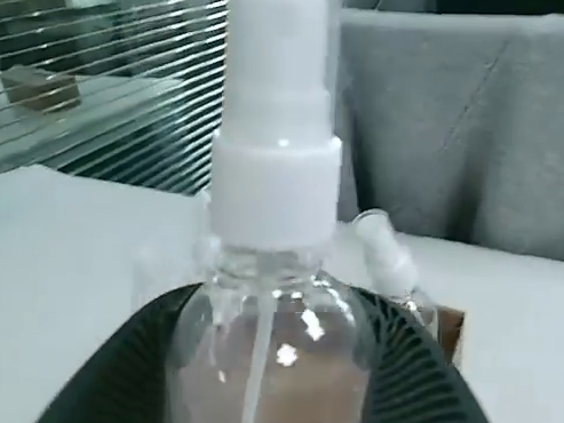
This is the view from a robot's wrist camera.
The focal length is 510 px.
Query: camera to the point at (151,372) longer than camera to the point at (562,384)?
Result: nope
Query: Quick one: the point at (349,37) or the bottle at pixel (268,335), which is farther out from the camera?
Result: the point at (349,37)
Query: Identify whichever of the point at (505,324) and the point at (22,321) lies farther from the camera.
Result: the point at (22,321)
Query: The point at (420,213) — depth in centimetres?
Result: 46.7 centimetres
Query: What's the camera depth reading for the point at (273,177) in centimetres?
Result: 8.7 centimetres
